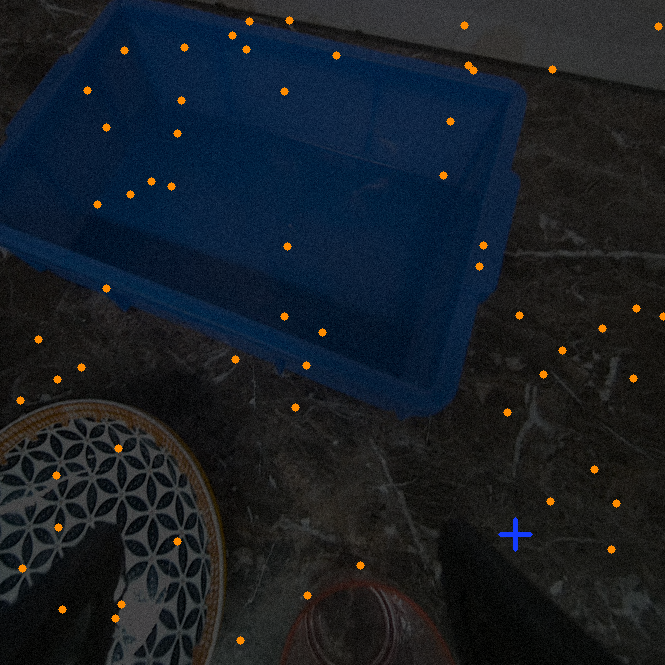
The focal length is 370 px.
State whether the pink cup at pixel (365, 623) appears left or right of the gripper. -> Right.
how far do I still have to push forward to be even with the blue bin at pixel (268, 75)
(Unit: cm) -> 33.5 centimeters.
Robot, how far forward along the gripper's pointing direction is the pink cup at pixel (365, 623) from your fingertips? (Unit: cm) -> 8.1 centimeters.
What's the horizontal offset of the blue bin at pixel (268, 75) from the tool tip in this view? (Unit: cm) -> Left: 0.8 centimeters.
